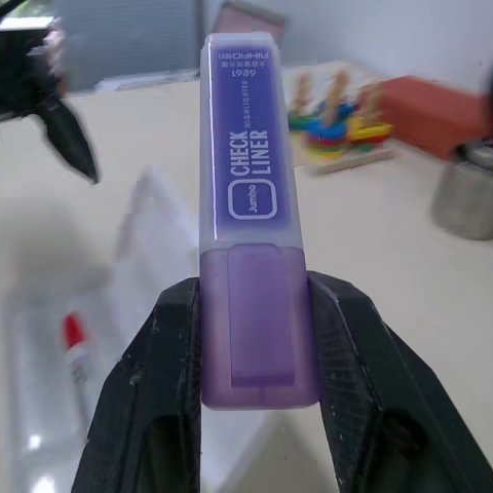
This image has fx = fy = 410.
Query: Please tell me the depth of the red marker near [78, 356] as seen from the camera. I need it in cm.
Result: 26.6
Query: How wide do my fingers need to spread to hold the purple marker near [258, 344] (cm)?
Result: 2.4
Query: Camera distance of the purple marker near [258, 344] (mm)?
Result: 85
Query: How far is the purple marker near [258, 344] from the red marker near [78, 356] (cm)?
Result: 21.2
